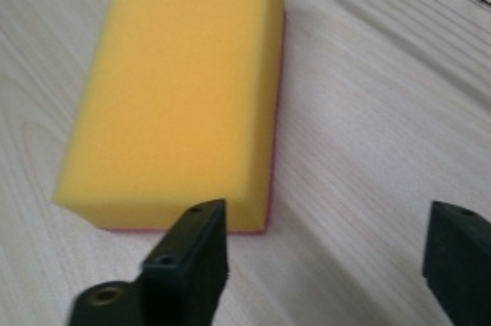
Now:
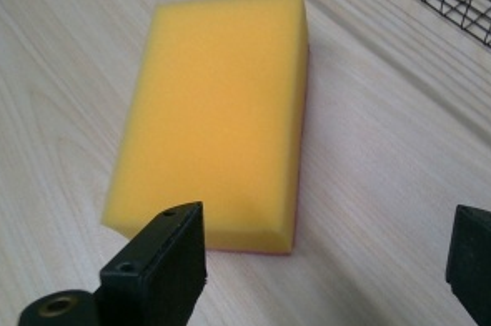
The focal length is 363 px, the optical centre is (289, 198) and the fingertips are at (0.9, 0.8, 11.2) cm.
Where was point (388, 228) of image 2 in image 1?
[373, 201]
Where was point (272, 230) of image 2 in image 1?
[242, 209]
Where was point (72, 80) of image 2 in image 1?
[40, 63]
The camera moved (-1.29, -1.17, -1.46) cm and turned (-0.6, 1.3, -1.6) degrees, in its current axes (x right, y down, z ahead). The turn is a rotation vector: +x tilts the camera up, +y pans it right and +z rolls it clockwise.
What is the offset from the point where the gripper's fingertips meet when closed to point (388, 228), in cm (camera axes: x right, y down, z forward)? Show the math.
Same point in image 1: (373, 201)
Lens distortion: small
Corrected for the turn = (373, 201) rotated by (0.6, -1.3, 1.6) degrees = (364, 199)
Disparity in y = 199 - 228 = -29 px
Pixels from centre = 199 - 198 = 1 px
Depth = (focal length * move down - pixels from centre * move ahead) / disparity = (363 * (-1.17) - 1 * (-1.46)) / (-29) = (-424.71 - (-1.46)) / (-29) = -423.25 / (-29) = 14.6 cm
Right of the camera = (x - centre x) * depth / focal length = (388 - 289) * 14.6 / 363 = 4.0 cm
Down from the camera = (y - centre y) * depth / focal length = (228 - 198) * 14.6 / 363 = 1.2 cm
Offset = (right, down, depth) - fingertips = (4.0, 1.2, 14.6) - (0.9, 0.8, 11.2) = (3.1, 0.4, 3.4) cm
Is that point where the fingertips would close? no
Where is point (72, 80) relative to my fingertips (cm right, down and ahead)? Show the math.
Same point in image 1: (40, 63)
Lens distortion: small
Corrected for the turn = (40, 63) rotated by (0.6, -1.3, 1.6) degrees = (31, 49)
Disparity in x = 31 - 72 = -41 px
Pixels from centre = 31 - 289 = -258 px
Depth = (focal length * move right - pixels from centre * move ahead) / disparity = (363 * (-1.29) - (-258) * (-1.46)) / (-41) = (-468.27 - 376.68) / (-41) = -844.95 / (-41) = 20.6 cm
Right of the camera ≈ -12.5 cm
Down from the camera ≈ -6.8 cm
Offset = (right, down, depth) - fingertips = (-12.5, -6.8, 20.6) - (0.9, 0.8, 11.2) = (-13.4, -7.6, 9.4) cm
Is that point where the fingertips would close? no
